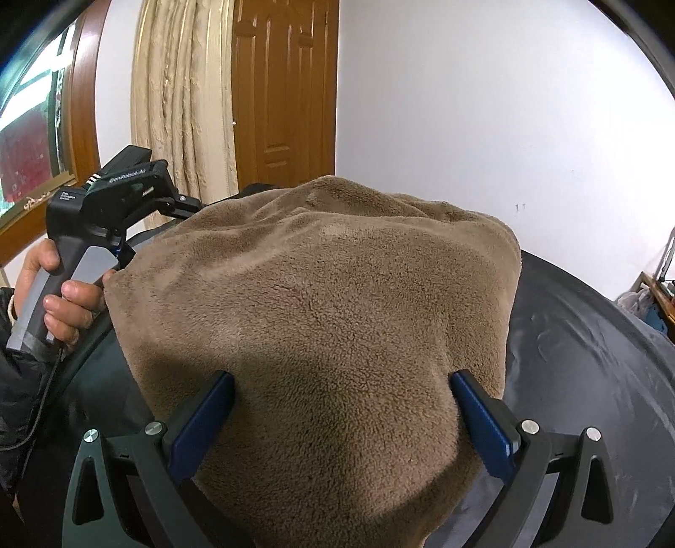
- camera-to-point at (508,167) distance: 1.077 m
- measured depth of the point at (474,350): 0.107 m
- camera distance difference the point at (235,124) vs the point at (272,352): 0.802 m
- greater camera distance (the point at (172,373), the point at (541,256)): The point at (541,256)
- the point at (301,106) camera range: 1.133 m
- direct distance the point at (235,124)–the point at (301,106): 0.428 m
- d(the point at (508,167), the point at (172,373)): 1.557 m
- est. distance the point at (541,256) to the point at (272,352): 1.643 m
